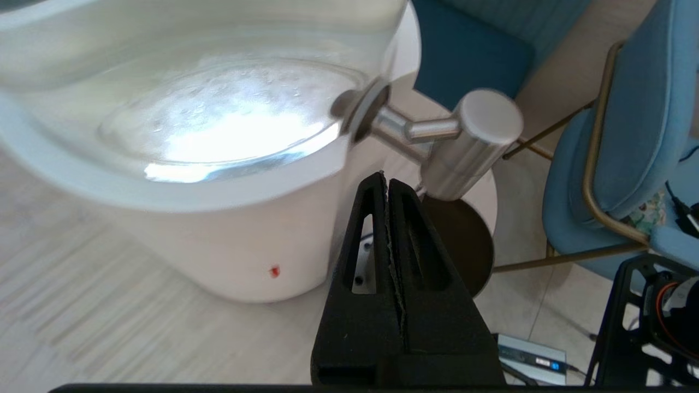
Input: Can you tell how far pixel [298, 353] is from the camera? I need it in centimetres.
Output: about 33.9 centimetres
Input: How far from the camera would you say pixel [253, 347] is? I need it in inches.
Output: about 13.3 inches
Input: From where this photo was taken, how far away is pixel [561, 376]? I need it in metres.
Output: about 1.024 metres
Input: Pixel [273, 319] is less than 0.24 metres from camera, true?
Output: no
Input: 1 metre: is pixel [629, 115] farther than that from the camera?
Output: no
